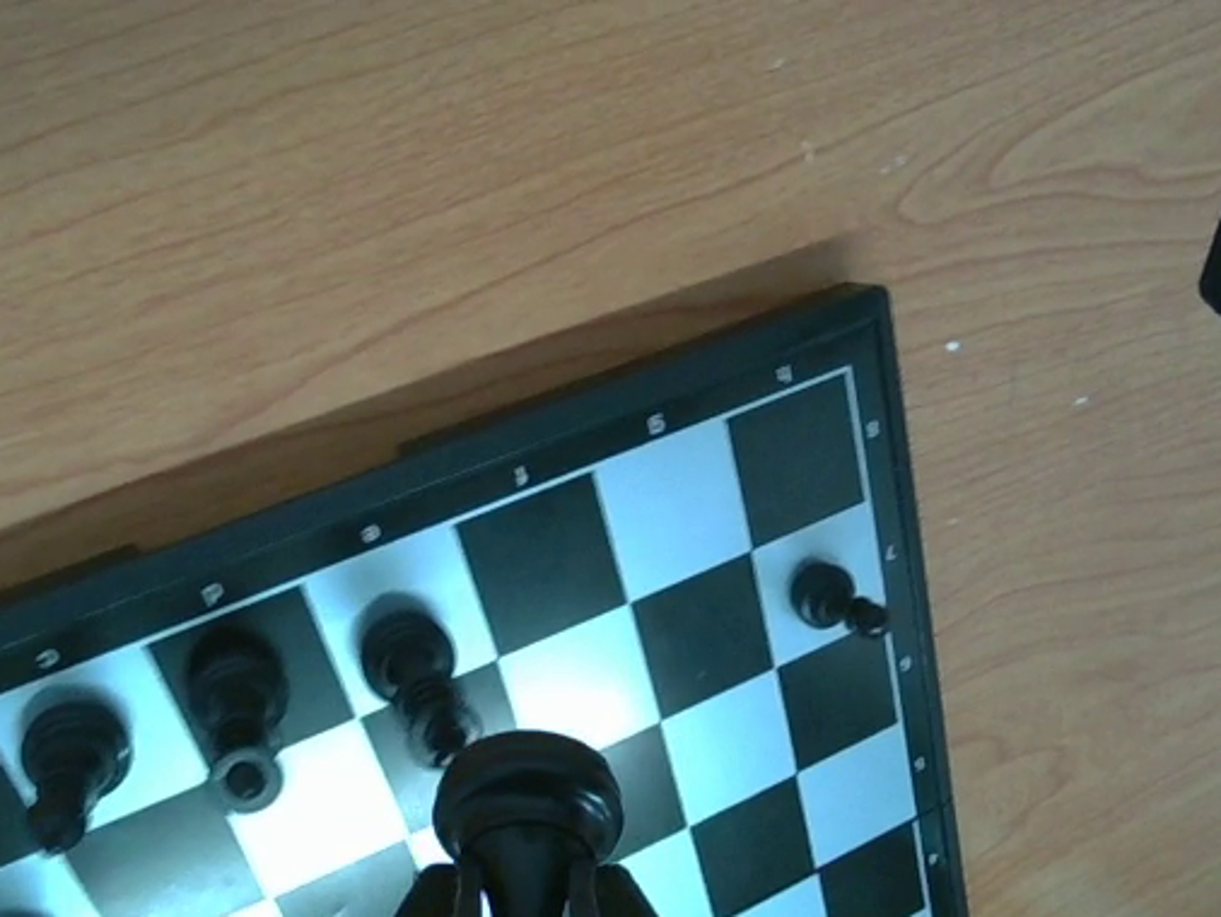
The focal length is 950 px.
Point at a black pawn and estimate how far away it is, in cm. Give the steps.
Location: (76, 754)
Edges: (31, 780), (127, 771)
Apparent span = sqrt((127 - 31)^2 + (780 - 771)^2) = 96 px
True span ≈ 1.7 cm
Distance from the camera = focal length * true span / apparent span = 950 * 1.7 / 96 = 16.8 cm
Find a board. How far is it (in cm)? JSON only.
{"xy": [602, 544], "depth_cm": 20.1}
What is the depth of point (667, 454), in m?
0.200
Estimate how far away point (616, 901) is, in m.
0.080
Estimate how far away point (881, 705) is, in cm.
24.0
